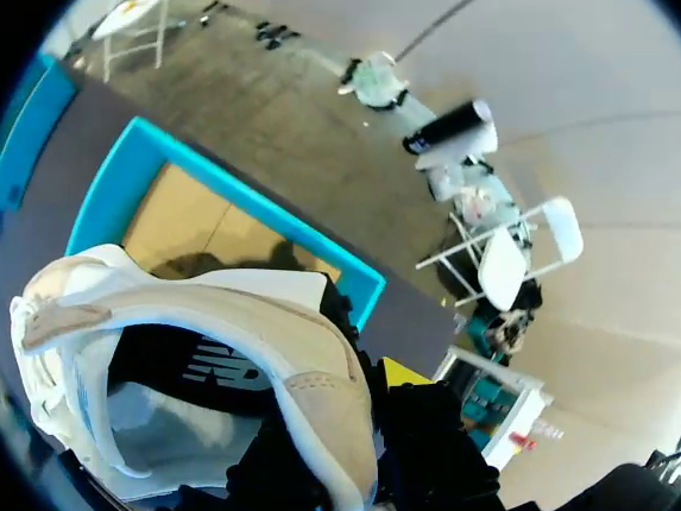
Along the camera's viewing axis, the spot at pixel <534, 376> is 1.36 metres out.
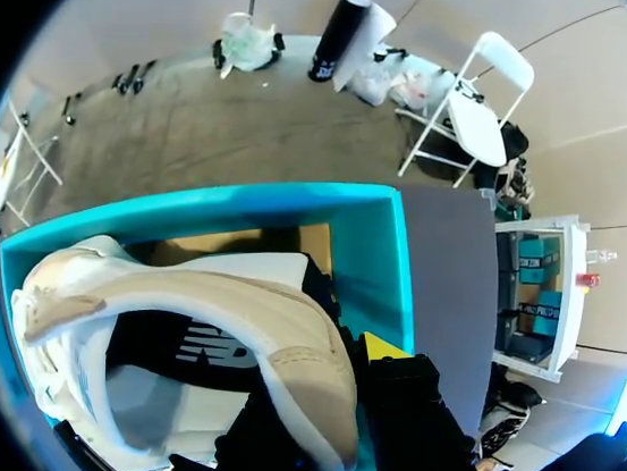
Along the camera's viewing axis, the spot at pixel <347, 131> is 1.14 metres out.
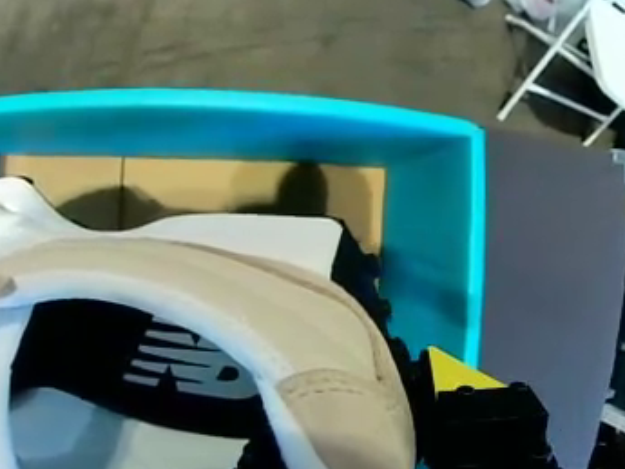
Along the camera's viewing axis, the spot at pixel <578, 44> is 1.14 metres out.
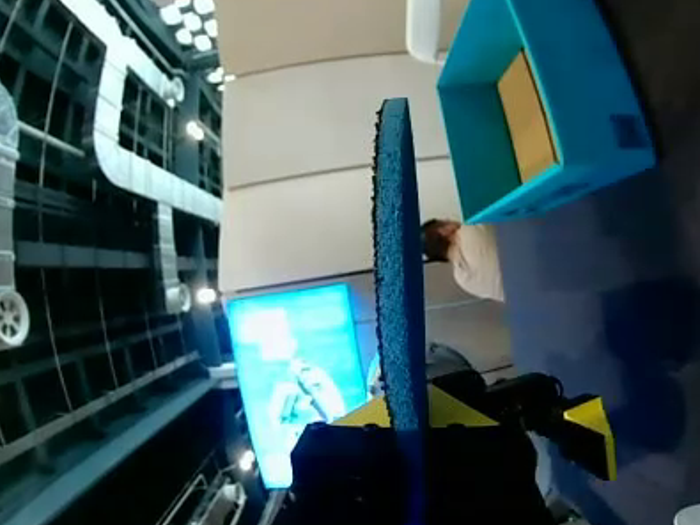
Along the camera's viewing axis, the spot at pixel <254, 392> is 1.79 metres out.
